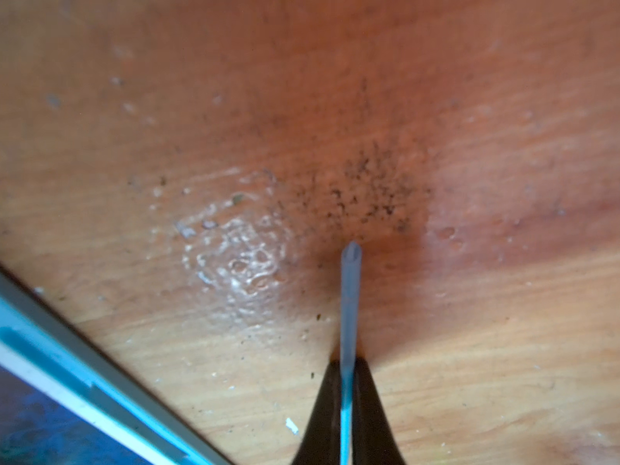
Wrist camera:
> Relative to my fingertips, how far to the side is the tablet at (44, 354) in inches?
3.8 inches left
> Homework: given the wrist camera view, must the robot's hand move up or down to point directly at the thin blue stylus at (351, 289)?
Up
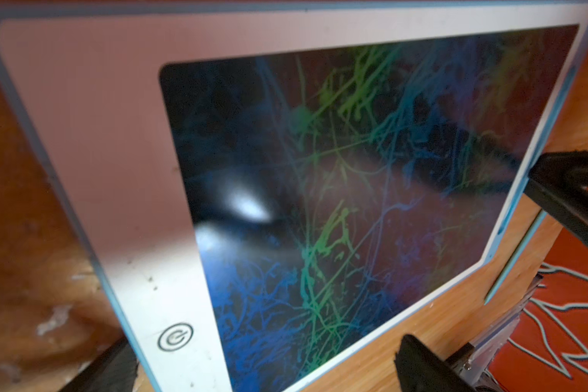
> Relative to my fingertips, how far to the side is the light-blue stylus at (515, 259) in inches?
11.2 inches right
